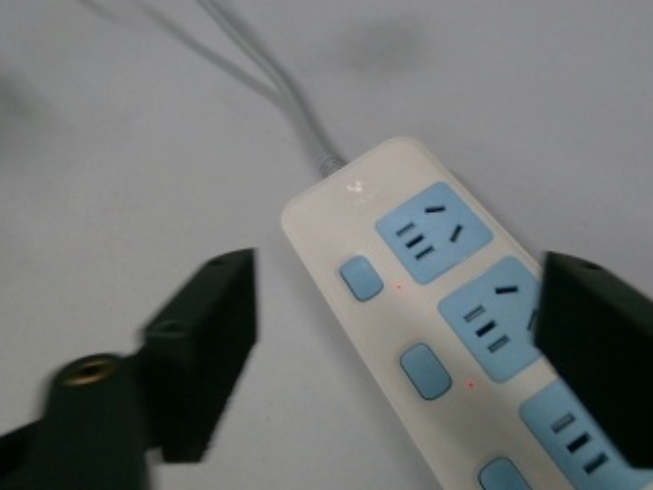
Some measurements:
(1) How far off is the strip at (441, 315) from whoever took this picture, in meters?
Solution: I'd estimate 0.15 m.
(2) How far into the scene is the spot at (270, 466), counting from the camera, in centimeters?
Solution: That's 17 cm.
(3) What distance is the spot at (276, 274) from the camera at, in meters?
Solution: Around 0.21 m.
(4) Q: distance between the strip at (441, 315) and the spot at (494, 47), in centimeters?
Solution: I'd say 17 cm.
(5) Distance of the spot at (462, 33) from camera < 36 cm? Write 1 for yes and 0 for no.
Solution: 1
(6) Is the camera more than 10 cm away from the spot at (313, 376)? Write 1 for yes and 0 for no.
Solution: 1
